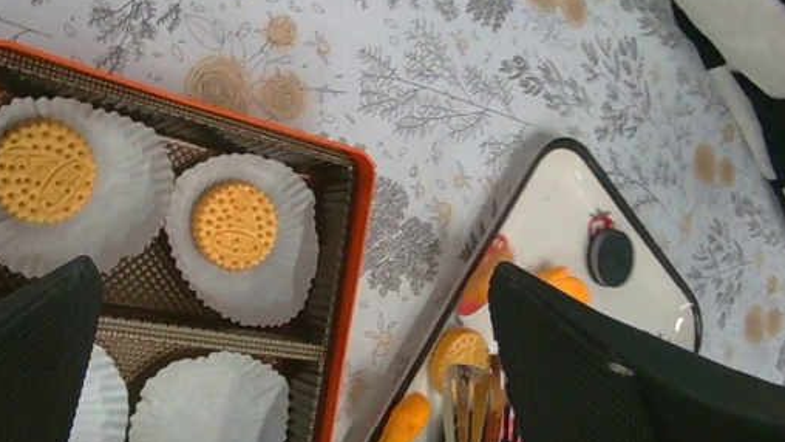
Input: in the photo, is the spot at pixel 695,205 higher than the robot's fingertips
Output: Yes.
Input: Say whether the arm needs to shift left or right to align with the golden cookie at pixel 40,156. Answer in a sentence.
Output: Horizontally, the golden cookie at pixel 40,156 is offset from the gripper to the left.
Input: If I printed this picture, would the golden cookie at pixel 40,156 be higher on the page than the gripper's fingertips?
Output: Yes.
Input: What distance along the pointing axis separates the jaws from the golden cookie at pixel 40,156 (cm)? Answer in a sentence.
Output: Counting only the direction the gripper points, the golden cookie at pixel 40,156 is ahead of the jaw tips by 12.4 cm.
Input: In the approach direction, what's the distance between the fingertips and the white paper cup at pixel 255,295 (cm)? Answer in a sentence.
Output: Along the gripper's pointing direction, the white paper cup at pixel 255,295 lies ahead of the fingertips by 10.4 cm.
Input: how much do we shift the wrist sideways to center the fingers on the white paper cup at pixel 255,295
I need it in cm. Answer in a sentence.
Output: The lateral offset of the white paper cup at pixel 255,295 from the gripper fingertips is 2.5 cm to the left.
